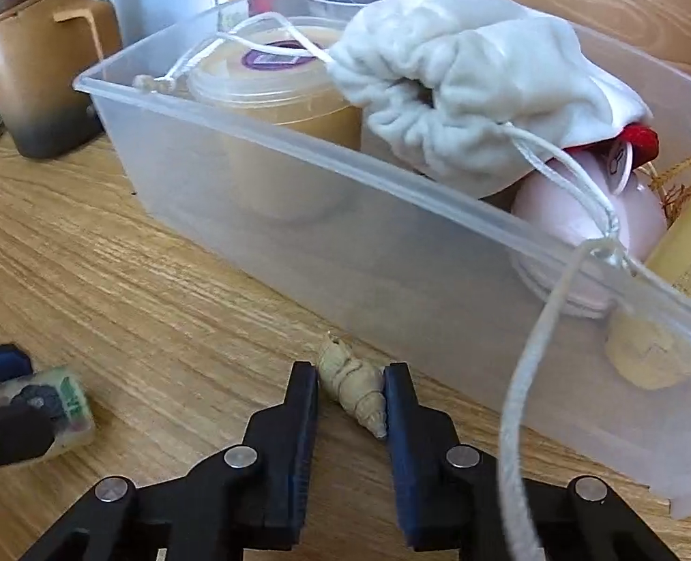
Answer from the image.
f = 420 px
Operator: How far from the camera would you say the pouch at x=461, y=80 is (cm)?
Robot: About 8.1cm
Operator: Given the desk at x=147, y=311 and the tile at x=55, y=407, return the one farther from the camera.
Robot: The desk
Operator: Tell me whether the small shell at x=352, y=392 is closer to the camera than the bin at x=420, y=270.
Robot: No
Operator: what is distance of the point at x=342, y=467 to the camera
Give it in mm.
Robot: About 115mm
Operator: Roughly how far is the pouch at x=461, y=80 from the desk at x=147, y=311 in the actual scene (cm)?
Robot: About 13.3cm
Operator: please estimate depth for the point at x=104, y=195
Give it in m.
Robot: About 0.190m
